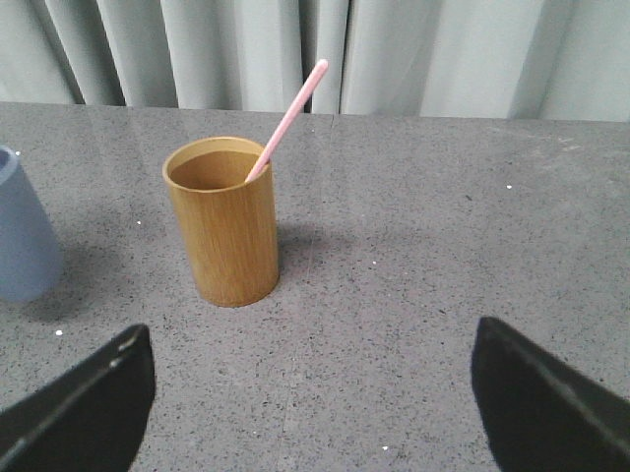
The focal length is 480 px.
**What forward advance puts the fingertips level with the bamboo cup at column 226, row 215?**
24.0cm

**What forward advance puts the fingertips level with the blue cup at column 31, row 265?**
22.9cm

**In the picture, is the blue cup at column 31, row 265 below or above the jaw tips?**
Above

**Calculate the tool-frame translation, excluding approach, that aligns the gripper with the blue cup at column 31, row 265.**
Left by 21.2cm / down by 8.4cm

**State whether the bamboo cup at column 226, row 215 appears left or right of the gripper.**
Left

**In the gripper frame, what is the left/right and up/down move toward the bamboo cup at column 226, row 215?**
Left by 6.8cm / down by 4.9cm

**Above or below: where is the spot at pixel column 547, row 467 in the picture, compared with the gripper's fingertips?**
Below

